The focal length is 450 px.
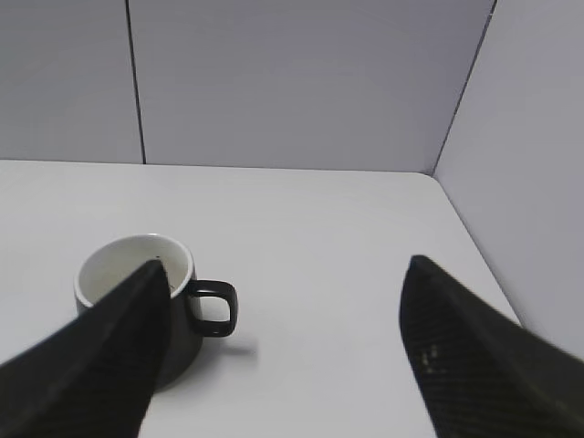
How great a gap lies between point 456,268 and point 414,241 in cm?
5.3

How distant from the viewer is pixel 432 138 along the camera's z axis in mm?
583

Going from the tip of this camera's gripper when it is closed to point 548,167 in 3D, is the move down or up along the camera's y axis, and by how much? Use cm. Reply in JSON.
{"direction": "up", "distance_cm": 5.7}

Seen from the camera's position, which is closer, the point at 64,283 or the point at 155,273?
the point at 155,273

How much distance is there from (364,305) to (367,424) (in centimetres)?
11.2

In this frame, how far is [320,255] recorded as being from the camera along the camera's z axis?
0.467 meters

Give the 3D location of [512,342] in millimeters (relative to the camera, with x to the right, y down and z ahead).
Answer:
(39, 25, 80)

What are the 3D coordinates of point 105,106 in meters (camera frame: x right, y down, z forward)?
(-0.219, -0.112, 0.524)

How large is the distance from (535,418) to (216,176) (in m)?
0.519

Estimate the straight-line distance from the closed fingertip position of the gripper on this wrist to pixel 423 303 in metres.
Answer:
0.035

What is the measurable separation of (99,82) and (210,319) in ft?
0.987

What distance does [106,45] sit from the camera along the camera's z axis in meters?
0.481

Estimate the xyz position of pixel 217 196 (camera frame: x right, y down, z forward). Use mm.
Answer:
(-90, -7, 529)

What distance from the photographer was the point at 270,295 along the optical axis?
417 millimetres

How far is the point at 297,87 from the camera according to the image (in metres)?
0.526

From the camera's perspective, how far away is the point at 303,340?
1.252ft

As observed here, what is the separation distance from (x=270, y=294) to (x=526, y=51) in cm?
33.8

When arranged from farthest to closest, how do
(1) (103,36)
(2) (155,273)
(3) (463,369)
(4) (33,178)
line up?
(4) (33,178) > (1) (103,36) > (2) (155,273) > (3) (463,369)

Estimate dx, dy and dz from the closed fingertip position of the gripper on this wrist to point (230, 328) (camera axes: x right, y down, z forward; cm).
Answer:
(-4.7, 7.1, 22.1)

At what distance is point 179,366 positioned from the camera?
33.5 centimetres

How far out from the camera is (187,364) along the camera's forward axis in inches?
13.66

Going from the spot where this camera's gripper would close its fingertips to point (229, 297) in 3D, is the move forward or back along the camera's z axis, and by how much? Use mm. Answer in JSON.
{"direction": "forward", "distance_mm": 200}

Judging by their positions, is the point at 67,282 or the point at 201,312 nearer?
the point at 201,312

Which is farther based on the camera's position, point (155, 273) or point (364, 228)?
point (364, 228)

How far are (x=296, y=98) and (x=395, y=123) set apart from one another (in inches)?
5.20

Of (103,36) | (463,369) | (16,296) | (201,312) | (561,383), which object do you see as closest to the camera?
(561,383)

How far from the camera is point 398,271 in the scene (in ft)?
1.503
